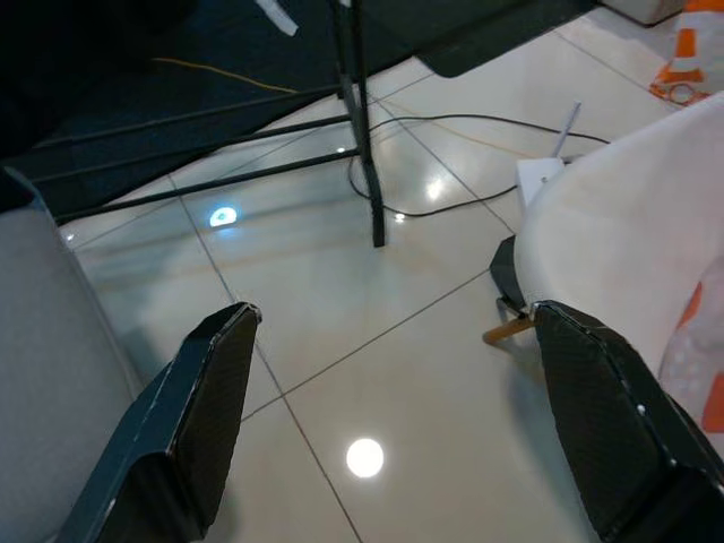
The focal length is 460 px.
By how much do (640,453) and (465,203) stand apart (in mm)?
1048

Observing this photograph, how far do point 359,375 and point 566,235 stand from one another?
1.637 feet

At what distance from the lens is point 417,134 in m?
1.196

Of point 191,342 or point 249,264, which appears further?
point 249,264

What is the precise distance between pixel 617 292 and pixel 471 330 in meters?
0.443

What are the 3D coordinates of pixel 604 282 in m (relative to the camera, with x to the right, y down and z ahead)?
(0.275, 0.014, 0.526)

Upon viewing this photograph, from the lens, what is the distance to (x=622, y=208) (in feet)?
1.846

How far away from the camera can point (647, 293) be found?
50.9cm

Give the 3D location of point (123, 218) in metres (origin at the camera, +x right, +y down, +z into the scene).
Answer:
(-0.598, -0.126, 1.133)

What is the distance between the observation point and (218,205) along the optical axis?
44.57 inches

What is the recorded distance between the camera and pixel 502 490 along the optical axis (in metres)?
0.797

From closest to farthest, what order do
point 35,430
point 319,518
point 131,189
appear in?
1. point 35,430
2. point 319,518
3. point 131,189

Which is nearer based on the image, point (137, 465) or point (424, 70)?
point (137, 465)

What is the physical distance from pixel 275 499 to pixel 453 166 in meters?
0.826

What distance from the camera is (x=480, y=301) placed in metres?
0.968

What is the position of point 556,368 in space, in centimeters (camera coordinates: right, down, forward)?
(4.2, 2.2, 10.2)

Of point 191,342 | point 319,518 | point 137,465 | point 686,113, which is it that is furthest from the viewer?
point 319,518

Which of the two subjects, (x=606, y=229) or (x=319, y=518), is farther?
(x=319, y=518)

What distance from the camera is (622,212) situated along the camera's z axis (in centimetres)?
56.1

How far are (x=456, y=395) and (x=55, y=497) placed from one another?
643 mm

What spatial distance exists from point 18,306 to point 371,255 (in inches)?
25.49

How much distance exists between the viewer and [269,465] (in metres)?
0.826

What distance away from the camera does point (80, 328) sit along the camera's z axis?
54.8 cm
